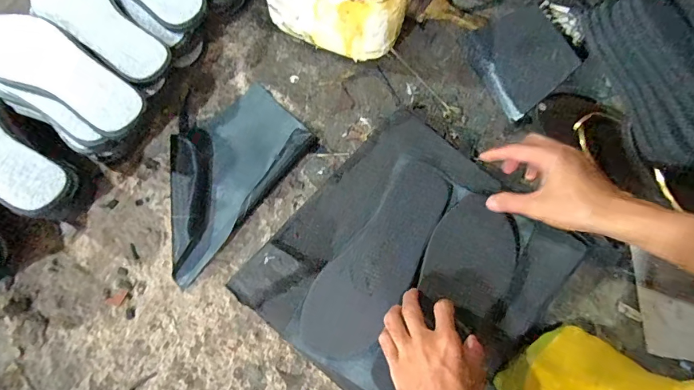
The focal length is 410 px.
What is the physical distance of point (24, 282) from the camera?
1.788ft

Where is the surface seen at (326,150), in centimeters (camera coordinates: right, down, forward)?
(-3.0, -6.3, 58.6)

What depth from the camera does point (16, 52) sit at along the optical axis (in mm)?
519

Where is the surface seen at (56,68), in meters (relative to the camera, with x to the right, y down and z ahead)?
(-0.368, -0.161, 0.520)

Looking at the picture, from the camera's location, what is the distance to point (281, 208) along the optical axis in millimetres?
570

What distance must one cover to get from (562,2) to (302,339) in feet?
1.960

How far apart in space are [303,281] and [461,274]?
0.192 m

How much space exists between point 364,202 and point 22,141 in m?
0.440

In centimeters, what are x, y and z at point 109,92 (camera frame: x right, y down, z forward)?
(-29.9, -12.9, 51.7)

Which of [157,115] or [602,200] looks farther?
[157,115]

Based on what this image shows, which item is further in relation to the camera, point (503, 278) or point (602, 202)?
point (503, 278)

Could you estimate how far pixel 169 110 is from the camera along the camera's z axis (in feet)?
1.990

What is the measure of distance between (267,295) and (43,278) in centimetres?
31.2

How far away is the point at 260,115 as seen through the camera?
60.2 centimetres

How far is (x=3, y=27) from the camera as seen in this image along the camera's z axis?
52.6 cm

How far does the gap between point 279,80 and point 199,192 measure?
0.202 m

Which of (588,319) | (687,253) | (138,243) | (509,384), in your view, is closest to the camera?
(687,253)

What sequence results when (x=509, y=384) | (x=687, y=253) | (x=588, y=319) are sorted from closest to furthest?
1. (x=687, y=253)
2. (x=509, y=384)
3. (x=588, y=319)

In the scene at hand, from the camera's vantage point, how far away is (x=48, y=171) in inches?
19.62

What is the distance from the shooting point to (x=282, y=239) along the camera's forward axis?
52.6 cm

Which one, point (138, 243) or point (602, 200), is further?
point (138, 243)

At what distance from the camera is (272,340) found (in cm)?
51.9

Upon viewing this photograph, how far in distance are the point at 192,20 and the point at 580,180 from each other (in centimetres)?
52.2
